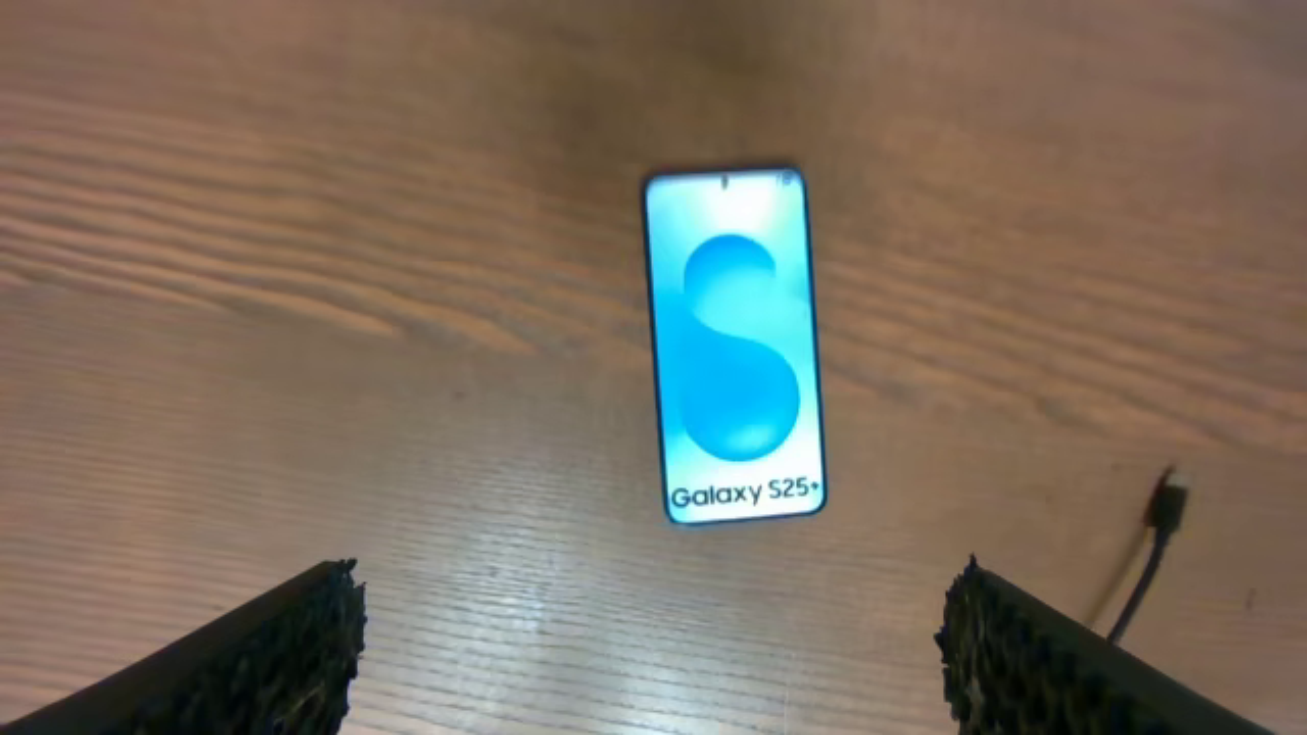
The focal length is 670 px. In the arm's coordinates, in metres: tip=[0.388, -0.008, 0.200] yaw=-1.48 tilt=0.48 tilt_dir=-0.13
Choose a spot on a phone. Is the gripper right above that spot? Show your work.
Phone: pixel (728, 252)
Where the gripper would land: (604, 444)
Error right in the picture ≈ 0.054 m
Error up in the picture ≈ 0.088 m
Picture right, in the arm's axes = (cos(yaw), sin(yaw)) = (cos(-1.48), sin(-1.48)) = (0.091, -0.996)
Picture up, in the arm's axes = (-sin(yaw), cos(yaw)) = (0.996, 0.091)
Move = error right × picture right + error up × picture up = 0.054 × (0.091, -0.996) + 0.088 × (0.996, 0.091) = (0.093, -0.046) m
Goal = tip + move = (0.388, -0.008) + (0.093, -0.046) = (0.481, -0.054) m
Distance to move = √(0.093² + (-0.046)²) = 0.104 m
Lined up (within 0.02 m)? 0.104 ≥ 0.02, so no
